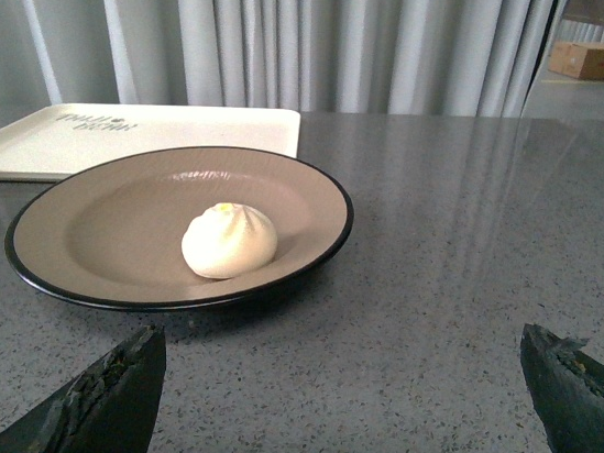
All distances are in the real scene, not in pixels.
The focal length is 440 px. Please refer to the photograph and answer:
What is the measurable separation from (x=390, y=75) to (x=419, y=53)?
0.063 m

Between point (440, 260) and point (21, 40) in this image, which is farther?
point (21, 40)

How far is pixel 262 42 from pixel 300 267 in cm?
53.4

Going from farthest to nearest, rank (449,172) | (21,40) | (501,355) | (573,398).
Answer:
(21,40), (449,172), (501,355), (573,398)

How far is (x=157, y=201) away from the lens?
35.5 centimetres

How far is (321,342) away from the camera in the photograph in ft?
0.836

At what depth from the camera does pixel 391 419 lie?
0.690 ft

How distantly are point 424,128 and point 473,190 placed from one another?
0.232 m

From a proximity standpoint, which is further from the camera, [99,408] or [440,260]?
[440,260]

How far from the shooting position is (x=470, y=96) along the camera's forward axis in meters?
0.724

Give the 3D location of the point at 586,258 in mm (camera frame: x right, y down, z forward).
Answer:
(226, 26, 345)

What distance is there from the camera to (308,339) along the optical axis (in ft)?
0.844

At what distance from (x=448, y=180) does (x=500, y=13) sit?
13.76 inches

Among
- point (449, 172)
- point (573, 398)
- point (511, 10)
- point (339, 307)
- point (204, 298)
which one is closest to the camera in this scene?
point (573, 398)

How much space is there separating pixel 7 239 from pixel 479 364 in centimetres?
28.3

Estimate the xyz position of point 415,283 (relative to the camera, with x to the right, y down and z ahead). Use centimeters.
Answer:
(8.0, 4.0, 31.0)

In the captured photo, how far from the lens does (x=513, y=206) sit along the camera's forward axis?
42.8 centimetres

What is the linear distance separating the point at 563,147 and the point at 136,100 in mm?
640

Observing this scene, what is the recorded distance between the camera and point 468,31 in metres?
0.687

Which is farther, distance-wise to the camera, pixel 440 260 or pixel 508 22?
pixel 508 22

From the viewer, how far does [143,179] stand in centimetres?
36.2

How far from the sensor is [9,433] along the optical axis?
63 millimetres

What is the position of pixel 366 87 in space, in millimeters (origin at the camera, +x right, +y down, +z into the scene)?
(106, -227, 723)
